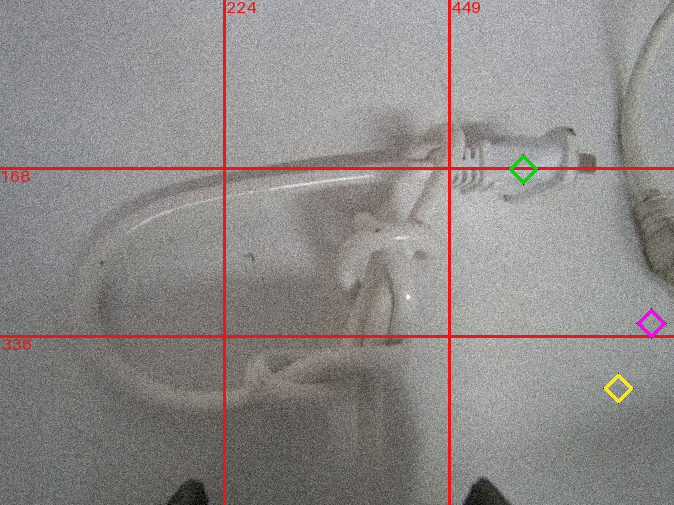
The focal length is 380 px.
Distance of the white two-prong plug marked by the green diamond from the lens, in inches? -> 5
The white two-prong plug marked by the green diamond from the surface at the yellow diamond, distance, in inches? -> 3
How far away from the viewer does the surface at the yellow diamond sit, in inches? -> 5
